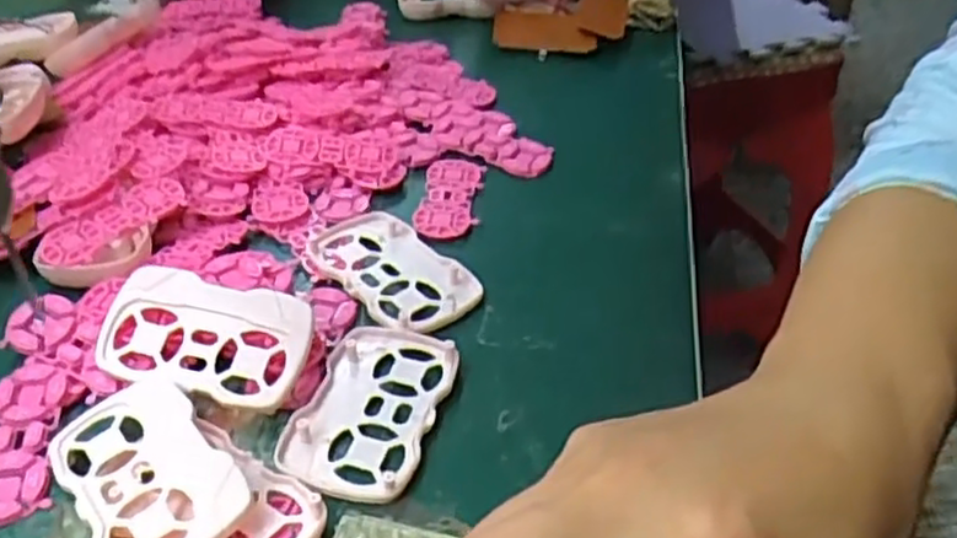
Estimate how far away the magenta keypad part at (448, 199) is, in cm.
46.5
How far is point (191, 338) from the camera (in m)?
0.36
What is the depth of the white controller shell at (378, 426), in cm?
34.8
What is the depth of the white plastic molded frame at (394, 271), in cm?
41.3
